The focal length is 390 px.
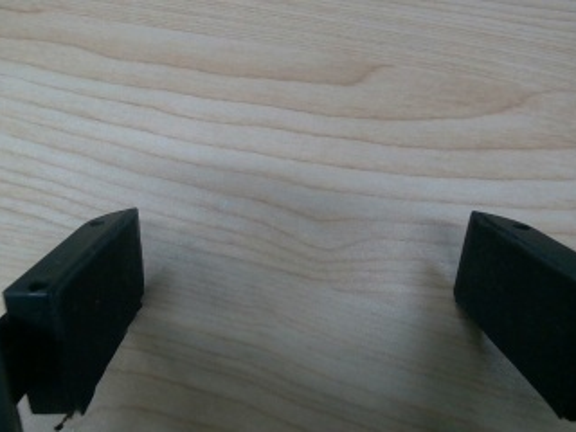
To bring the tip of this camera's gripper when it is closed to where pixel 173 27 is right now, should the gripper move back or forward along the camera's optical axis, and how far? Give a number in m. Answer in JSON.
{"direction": "forward", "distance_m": 0.033}

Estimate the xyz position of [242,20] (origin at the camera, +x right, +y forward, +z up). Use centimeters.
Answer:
(-1.8, 14.9, 7.5)

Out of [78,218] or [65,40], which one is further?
[65,40]

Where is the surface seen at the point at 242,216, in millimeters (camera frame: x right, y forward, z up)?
(-13, 111, 0)

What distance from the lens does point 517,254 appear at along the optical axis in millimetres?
76

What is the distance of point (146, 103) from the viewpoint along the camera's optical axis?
0.128 metres

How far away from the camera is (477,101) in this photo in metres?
0.136

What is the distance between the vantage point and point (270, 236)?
0.108 metres

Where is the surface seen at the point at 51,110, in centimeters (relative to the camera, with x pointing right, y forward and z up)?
(-7.9, 12.4, 3.5)

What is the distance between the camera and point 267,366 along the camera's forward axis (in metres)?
0.093

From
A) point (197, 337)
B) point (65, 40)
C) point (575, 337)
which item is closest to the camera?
point (575, 337)

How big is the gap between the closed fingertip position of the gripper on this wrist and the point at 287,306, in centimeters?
1.9

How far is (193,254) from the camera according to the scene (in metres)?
0.105

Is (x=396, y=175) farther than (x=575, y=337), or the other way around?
(x=396, y=175)

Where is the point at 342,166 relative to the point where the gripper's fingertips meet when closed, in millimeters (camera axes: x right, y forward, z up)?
(16, 8, 24)

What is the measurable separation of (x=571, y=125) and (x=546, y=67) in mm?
26

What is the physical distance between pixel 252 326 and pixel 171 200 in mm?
43

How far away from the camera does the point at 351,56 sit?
143 mm

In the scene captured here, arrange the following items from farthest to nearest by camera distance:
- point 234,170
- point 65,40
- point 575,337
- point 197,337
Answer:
point 65,40 > point 234,170 > point 197,337 > point 575,337

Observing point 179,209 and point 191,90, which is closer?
point 179,209

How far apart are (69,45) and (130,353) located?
116 millimetres

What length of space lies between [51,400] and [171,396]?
0.105ft

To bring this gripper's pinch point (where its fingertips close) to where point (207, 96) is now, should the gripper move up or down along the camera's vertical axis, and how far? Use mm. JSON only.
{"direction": "up", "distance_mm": 49}

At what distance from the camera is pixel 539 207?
4.64 inches

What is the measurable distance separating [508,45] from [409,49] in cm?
3.7

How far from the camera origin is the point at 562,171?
124mm
